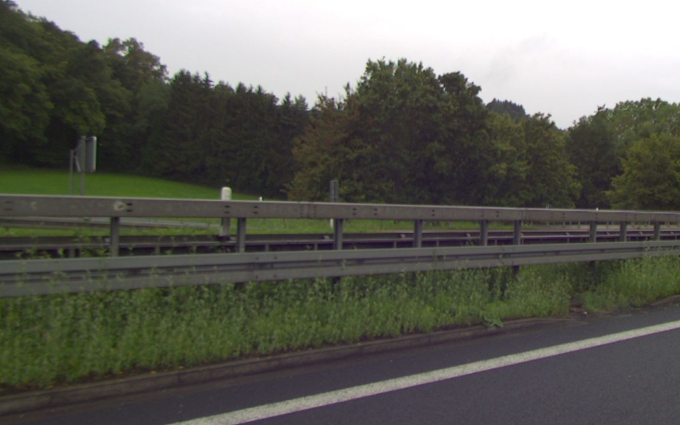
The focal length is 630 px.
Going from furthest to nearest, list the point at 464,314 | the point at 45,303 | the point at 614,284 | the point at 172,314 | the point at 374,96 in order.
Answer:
the point at 374,96 > the point at 614,284 > the point at 464,314 > the point at 172,314 > the point at 45,303

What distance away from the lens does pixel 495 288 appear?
8927mm

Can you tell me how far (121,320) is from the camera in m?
6.16

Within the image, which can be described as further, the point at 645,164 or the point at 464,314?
the point at 645,164

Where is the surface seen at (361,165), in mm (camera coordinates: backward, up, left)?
(-36003, 2588, -1289)

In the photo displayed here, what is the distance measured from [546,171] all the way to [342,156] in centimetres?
1466

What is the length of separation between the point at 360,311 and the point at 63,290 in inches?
126

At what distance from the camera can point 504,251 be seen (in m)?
9.26

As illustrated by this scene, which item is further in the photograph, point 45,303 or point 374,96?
point 374,96

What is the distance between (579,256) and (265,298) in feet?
18.4

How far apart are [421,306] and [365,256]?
97 centimetres

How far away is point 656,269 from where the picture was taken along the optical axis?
1120 cm

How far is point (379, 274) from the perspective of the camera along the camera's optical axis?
8.30 metres

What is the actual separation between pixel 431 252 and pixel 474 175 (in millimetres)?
31013

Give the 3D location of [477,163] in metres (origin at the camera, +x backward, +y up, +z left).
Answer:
(-41.01, 3.12, -9.18)

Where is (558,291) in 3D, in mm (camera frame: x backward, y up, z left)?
(-9295, -1167, -3342)

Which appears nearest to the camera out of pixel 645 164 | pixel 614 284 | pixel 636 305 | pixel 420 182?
pixel 636 305

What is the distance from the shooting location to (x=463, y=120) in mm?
36863

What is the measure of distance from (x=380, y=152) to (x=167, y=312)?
3101 centimetres

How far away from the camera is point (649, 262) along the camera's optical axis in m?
10.9

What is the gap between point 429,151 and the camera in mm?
35723

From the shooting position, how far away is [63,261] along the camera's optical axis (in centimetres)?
600

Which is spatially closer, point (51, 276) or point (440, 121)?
point (51, 276)
